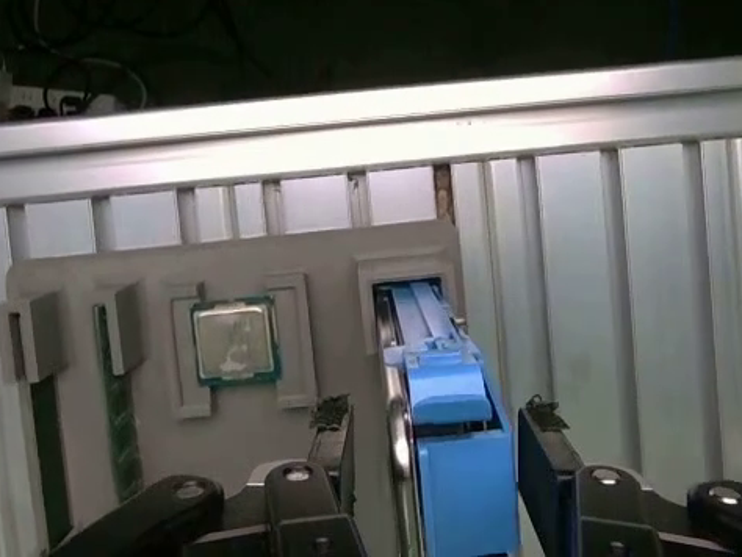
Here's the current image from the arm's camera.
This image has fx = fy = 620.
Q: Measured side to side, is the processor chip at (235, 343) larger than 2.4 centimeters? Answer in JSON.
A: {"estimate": true}
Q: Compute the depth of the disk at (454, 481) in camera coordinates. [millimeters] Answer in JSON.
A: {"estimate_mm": 132}
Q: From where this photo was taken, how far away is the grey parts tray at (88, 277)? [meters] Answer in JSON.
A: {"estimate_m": 0.28}
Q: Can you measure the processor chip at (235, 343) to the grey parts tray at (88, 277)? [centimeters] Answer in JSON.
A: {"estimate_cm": 7}
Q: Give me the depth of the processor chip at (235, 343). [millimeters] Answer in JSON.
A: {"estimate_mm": 267}
